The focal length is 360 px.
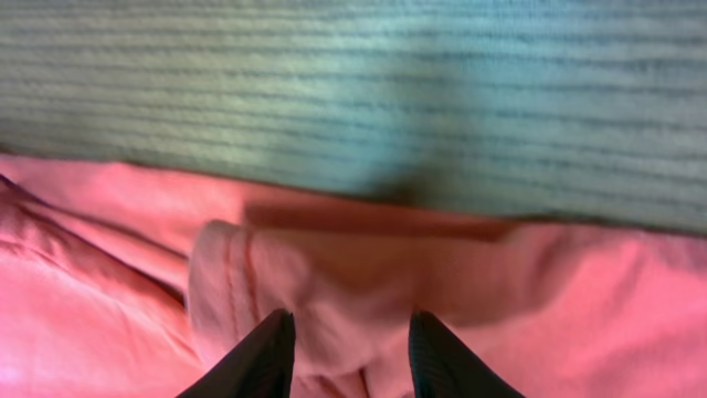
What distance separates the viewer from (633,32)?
117mm

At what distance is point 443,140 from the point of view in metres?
0.137

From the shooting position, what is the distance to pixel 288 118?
0.147 meters

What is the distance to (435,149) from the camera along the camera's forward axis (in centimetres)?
13.9

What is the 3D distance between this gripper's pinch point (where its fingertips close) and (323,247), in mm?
59

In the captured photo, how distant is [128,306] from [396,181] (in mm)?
145

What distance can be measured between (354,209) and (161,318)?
0.357 ft

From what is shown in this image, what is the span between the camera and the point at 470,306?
14.5 centimetres

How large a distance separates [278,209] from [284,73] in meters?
0.057

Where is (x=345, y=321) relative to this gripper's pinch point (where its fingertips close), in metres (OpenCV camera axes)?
(-0.002, 0.015, 0.051)

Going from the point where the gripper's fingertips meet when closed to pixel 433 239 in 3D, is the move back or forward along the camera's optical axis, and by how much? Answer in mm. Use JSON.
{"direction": "forward", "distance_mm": 51}

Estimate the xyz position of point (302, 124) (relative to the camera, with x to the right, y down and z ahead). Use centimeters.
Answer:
(-2.0, -3.0, 14.6)

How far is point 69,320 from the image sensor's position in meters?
0.186

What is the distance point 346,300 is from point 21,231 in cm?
16.6

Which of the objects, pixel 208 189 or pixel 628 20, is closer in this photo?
pixel 628 20

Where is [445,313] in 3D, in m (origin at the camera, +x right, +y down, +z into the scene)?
(0.039, 0.048, 0.148)

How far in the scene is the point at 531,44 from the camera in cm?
12.4

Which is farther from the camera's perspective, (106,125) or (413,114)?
(106,125)

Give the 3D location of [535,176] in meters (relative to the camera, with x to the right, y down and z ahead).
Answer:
(0.070, -0.008, 0.134)

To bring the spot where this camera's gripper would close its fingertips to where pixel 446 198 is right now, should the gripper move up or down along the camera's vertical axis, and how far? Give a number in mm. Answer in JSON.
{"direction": "up", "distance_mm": 35}

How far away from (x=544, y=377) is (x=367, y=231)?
9.4 cm

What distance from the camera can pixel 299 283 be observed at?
0.485 ft

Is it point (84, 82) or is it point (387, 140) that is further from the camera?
point (84, 82)

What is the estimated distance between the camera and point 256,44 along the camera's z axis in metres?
0.142

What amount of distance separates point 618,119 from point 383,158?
8.3 centimetres
